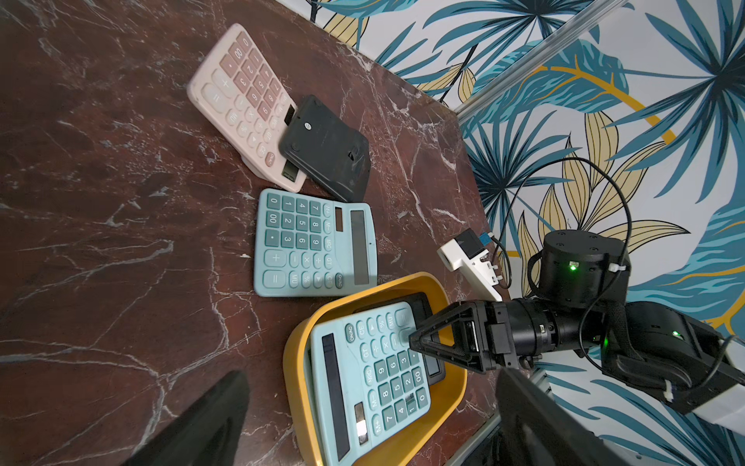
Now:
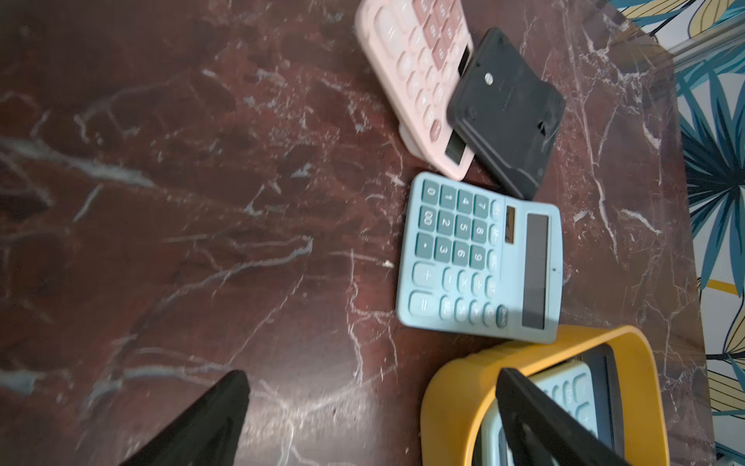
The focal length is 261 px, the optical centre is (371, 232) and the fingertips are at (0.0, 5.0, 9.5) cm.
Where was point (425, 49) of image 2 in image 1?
[250, 107]
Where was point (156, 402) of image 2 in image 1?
[17, 383]
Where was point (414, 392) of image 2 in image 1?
[277, 349]
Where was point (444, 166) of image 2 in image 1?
[282, 182]
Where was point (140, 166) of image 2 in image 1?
out of view
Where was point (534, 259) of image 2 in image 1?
[357, 239]
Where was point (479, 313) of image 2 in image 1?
[321, 280]
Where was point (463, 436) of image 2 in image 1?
[296, 345]
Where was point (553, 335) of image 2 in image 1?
[374, 284]
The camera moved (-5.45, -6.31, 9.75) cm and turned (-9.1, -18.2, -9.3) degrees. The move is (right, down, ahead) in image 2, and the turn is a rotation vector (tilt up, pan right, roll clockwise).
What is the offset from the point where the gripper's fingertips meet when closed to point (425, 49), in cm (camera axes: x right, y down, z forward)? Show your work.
Same point in image 1: (250, 107)
Lens distortion: small
Without the rotation = (250, 107) rotated by (9.1, 18.2, 9.3) degrees = (358, 52)
Parallax in x = 358 − 425 = -67 px
Pixels from centre = 358 − 371 = -13 px
Depth = (focal length × move right − pixels from centre × move ahead) / parallax = (261 × (-5.45) − (-13) × 9.75) / (-67) = (-1422.45 − (-126.75)) / (-67) = -1295.7 / (-67) = 19.3 cm
Right of the camera ≈ 4.0 cm
Down from the camera ≈ -12.7 cm
From the fingertips = (right, down, depth) − fingertips = (4.0, -12.7, 19.3) − (0.0, 5.0, 9.5) = (4.0, -17.7, 9.8) cm
Between the fingers? no
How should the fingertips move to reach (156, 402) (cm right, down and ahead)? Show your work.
Same point in image 1: (17, 383)
Lens distortion: small
Without the rotation = (17, 383) rotated by (9.1, 18.2, 9.3) degrees = (186, 266)
Parallax in y = 266 − 402 = -136 px
Pixels from centre = 266 − 232 = 34 px
Depth = (focal length × move down − pixels from centre × move ahead) / parallax = (261 × (-6.31) − 34 × 9.75) / (-136) = (-1646.91 − 331.5) / (-136) = -1978.41 / (-136) = 14.5 cm
Right of the camera ≈ -12.0 cm
Down from the camera ≈ 8.9 cm
From the fingertips = (right, down, depth) − fingertips = (-12.0, 8.9, 14.5) − (0.0, 5.0, 9.5) = (-12.0, 3.9, 5.0) cm
Between the fingers? no
